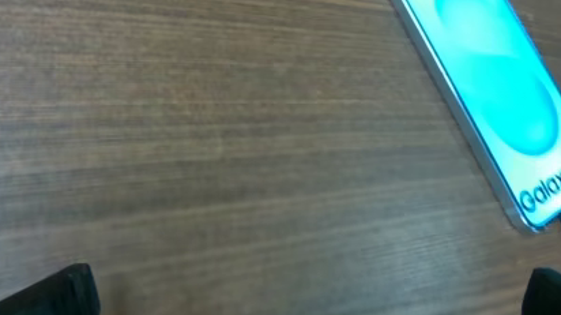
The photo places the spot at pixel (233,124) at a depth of 14.7 cm.
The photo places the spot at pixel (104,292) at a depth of 11.9 cm.
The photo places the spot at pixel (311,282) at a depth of 14.0 cm.
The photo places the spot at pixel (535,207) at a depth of 17.7 cm.
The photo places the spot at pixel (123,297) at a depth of 12.0 cm.
